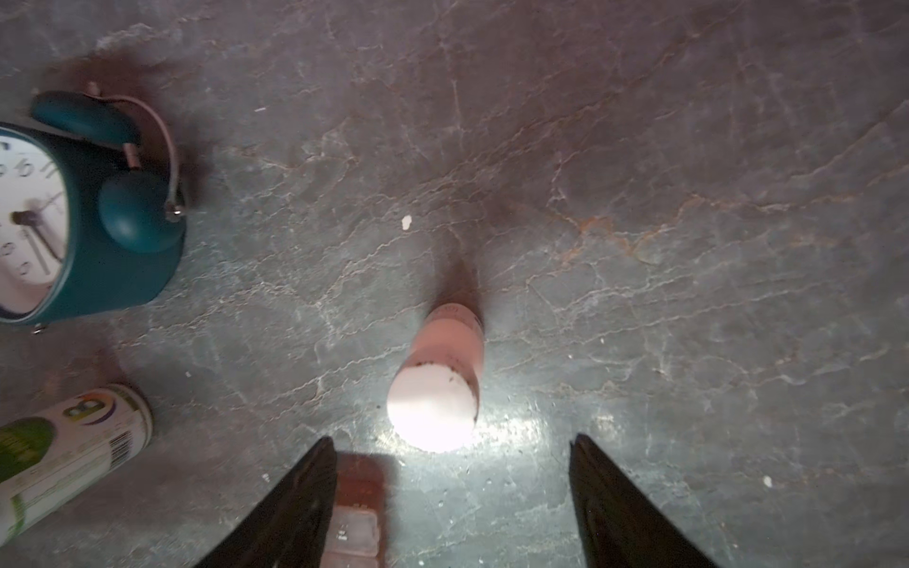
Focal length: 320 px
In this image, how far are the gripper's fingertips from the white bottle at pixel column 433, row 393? The gap from the gripper tips to the white bottle at pixel column 433, row 393 is around 2.0 centimetres.
